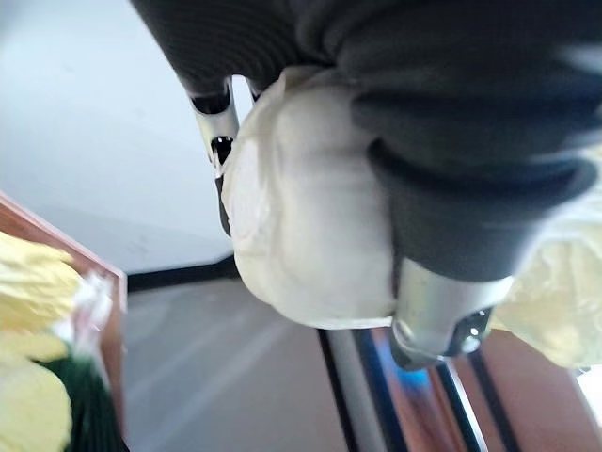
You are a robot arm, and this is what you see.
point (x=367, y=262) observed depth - 7.9 centimeters.
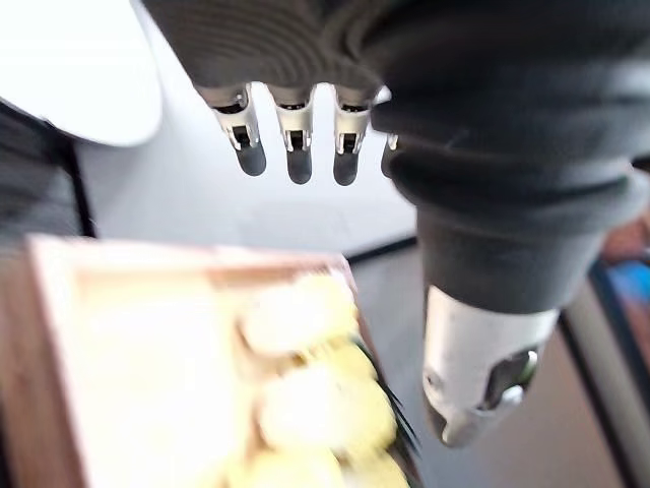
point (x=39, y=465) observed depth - 14.3 centimeters.
